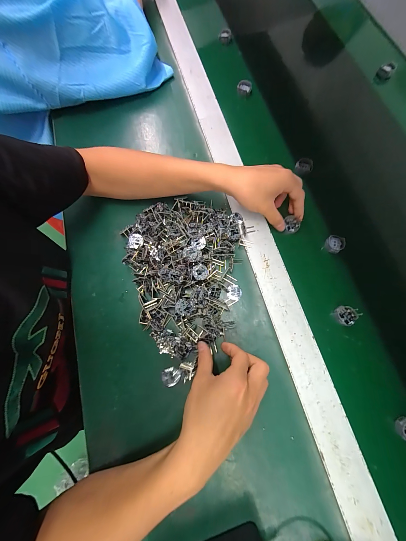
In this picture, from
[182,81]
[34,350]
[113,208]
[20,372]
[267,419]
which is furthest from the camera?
[182,81]

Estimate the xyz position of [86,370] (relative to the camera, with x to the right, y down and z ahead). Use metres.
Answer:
(-0.171, 0.146, 0.308)

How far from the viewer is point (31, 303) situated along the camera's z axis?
25.6 cm

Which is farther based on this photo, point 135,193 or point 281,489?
point 135,193

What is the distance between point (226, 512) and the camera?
256 millimetres

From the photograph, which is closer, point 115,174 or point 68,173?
point 68,173

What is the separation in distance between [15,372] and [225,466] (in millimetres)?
274

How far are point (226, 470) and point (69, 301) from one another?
32.5cm

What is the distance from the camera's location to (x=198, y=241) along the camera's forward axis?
1.071 feet

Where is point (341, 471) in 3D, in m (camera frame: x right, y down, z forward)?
(0.171, 0.248, 0.259)

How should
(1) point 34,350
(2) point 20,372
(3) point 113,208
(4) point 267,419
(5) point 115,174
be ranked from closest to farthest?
1. (2) point 20,372
2. (1) point 34,350
3. (4) point 267,419
4. (5) point 115,174
5. (3) point 113,208

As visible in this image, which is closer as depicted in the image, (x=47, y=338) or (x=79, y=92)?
(x=47, y=338)

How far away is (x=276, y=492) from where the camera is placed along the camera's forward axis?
0.258 m

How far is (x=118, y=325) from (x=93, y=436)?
5.85 inches

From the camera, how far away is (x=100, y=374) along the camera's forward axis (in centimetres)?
30.4

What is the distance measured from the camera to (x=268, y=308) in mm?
317

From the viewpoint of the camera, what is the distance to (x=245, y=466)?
267mm

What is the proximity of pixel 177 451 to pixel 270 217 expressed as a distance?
0.321 metres

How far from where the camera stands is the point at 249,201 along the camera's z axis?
0.311 meters

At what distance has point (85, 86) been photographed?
1.306ft

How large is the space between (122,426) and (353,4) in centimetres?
94.6

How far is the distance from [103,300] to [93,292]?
2.3 centimetres

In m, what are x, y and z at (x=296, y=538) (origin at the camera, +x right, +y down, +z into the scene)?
(0.108, 0.311, 0.244)
